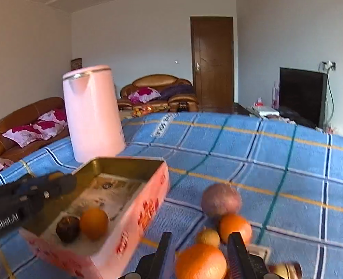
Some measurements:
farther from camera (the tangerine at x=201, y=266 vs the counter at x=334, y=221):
The counter
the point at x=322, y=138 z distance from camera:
0.344 m
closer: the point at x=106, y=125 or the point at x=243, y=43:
The point at x=106, y=125
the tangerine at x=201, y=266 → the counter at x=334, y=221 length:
0.200 m
